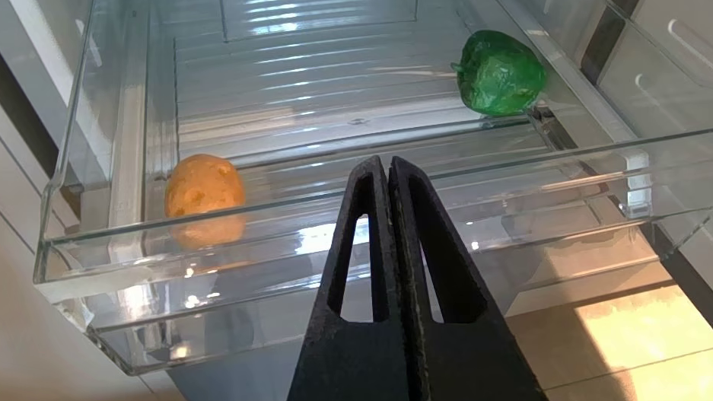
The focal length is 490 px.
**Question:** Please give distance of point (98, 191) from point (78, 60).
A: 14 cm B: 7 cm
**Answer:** A

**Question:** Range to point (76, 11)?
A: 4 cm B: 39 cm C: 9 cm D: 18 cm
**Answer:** B

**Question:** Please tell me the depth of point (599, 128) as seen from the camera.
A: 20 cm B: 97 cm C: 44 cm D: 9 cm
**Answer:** C

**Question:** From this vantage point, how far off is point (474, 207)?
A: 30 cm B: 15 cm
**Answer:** A

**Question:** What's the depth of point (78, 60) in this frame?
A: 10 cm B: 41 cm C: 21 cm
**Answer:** B

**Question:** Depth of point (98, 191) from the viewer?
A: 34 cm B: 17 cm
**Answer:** A

